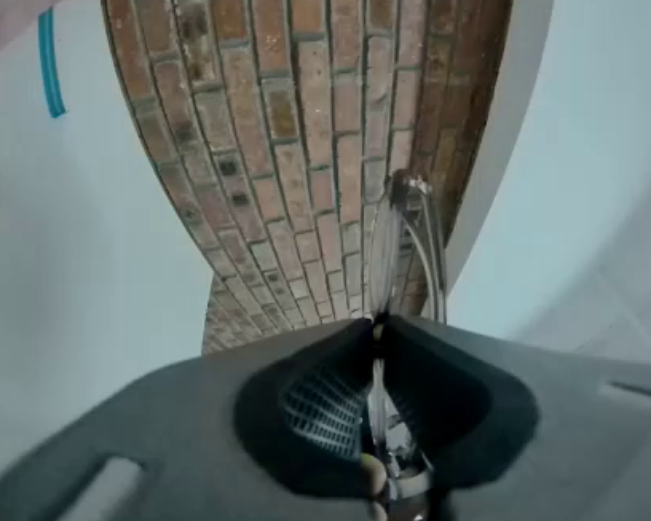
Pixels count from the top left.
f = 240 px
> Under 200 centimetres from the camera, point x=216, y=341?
Yes
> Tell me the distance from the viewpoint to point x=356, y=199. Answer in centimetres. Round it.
55 centimetres
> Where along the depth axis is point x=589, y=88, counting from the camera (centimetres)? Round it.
19 centimetres
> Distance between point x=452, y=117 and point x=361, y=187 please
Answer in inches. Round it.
10 inches
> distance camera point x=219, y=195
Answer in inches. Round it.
19 inches
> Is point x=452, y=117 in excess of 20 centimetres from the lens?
Yes
